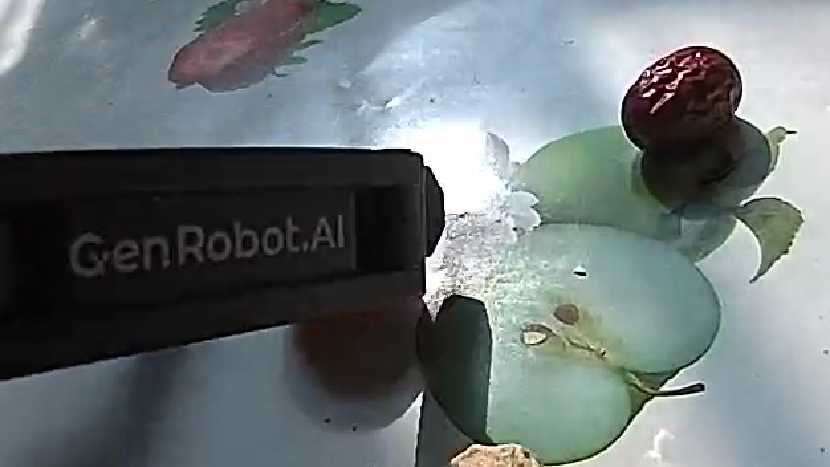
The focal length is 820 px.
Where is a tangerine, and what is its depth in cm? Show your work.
Position in the image: (350, 346)
Endpoints: (298, 385), (418, 355)
Apparent size = sqrt((418 - 298)^2 + (385 - 355)^2) = 124 px
Physical size: about 2.6 cm
Depth = focal length * physical size / apparent size = 820 * 2.6 / 124 = 17.2 cm
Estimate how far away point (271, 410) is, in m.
0.161
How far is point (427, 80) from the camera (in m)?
0.223
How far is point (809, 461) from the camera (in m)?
0.130
